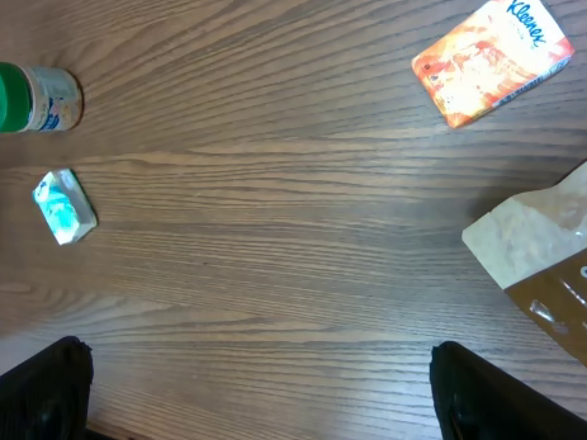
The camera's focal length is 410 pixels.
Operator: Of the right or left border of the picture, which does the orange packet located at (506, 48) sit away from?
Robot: Left.
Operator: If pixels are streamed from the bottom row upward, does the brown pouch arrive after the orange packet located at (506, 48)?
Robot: No.
